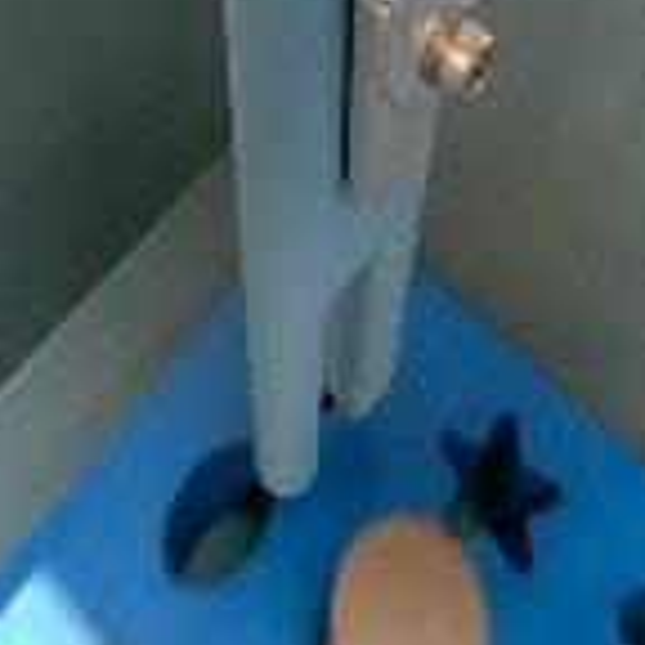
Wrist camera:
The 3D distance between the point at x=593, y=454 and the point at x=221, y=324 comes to 14.5 centimeters.
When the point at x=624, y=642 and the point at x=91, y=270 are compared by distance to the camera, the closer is the point at x=624, y=642.
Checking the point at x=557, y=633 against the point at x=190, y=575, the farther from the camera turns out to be the point at x=190, y=575.
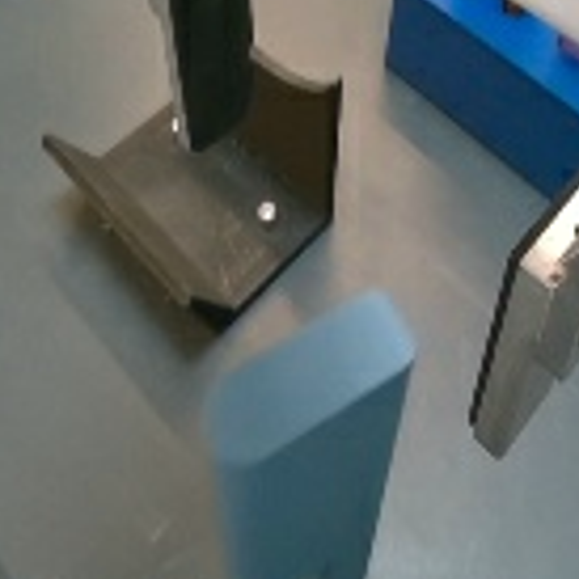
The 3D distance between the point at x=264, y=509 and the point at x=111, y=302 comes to 21.9 centimeters.
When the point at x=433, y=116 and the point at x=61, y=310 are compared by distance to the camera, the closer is the point at x=61, y=310.
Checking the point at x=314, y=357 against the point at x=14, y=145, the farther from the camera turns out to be the point at x=14, y=145.
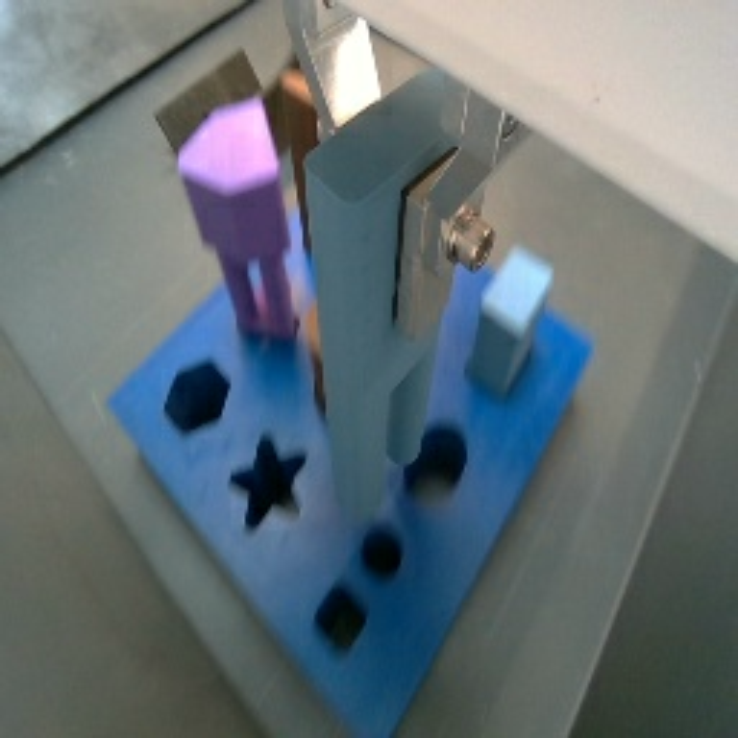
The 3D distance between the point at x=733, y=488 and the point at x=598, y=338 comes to 13.3 centimeters.
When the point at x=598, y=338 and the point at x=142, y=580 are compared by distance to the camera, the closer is the point at x=142, y=580.
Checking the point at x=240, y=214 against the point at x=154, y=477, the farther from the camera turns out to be the point at x=154, y=477.
